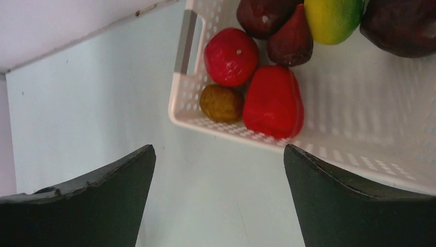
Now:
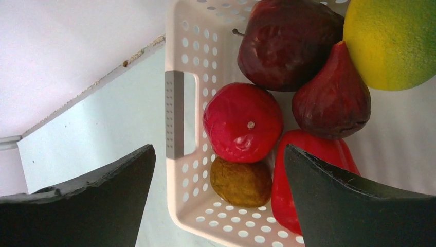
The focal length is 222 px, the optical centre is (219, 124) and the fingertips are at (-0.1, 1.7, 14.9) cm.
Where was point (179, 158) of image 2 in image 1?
[183, 75]
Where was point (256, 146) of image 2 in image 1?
[239, 70]
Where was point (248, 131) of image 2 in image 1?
[236, 56]
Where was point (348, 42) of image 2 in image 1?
[305, 5]
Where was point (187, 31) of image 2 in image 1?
out of view
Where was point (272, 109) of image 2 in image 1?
[254, 47]
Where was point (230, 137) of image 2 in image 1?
[223, 60]
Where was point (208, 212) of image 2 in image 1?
[195, 120]
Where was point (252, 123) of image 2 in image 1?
[239, 51]
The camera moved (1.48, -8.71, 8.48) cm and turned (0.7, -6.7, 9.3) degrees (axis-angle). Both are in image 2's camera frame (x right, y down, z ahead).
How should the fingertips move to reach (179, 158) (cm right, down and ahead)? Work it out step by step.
Match in image 1: (183, 75)
Lens distortion: small
With the camera's turn undone = (183, 75) rotated by (-0.7, 6.7, -9.3) degrees = (202, 83)
Parallax in y = 83 - 158 = -75 px
Pixels from centre = 83 - 124 = -41 px
Depth = (focal length * move down - pixels from centre * move ahead) / parallax = (222 * (-8.71) - (-41) * 8.48) / (-75) = (-1933.62 - (-347.68)) / (-75) = -1585.94 / (-75) = 21.1 cm
Right of the camera = (x - centre x) * depth / focal length = (179 - 219) * 21.1 / 222 = -3.8 cm
Down from the camera = (y - centre y) * depth / focal length = (158 - 124) * 21.1 / 222 = 3.2 cm
Offset = (right, down, depth) - fingertips = (-3.8, 3.2, 21.1) - (-0.1, 1.7, 14.9) = (-3.7, 1.5, 6.2) cm
Between the fingers? no
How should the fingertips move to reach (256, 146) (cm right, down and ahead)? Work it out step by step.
Match in image 1: (239, 70)
Lens distortion: small
With the camera's turn undone = (239, 70) rotated by (-0.7, 6.7, -9.3) degrees = (256, 67)
Parallax in y = 67 - 146 = -79 px
Pixels from centre = 67 - 124 = -57 px
Depth = (focal length * move down - pixels from centre * move ahead) / parallax = (222 * (-8.71) - (-57) * 8.48) / (-79) = (-1933.62 - (-483.36)) / (-79) = -1450.26 / (-79) = 18.4 cm
Right of the camera = (x - centre x) * depth / focal length = (256 - 219) * 18.4 / 222 = 3.1 cm
Down from the camera = (y - centre y) * depth / focal length = (146 - 124) * 18.4 / 222 = 1.8 cm
Offset = (right, down, depth) - fingertips = (3.1, 1.8, 18.4) - (-0.1, 1.7, 14.9) = (3.2, 0.1, 3.5) cm
Between the fingers? no
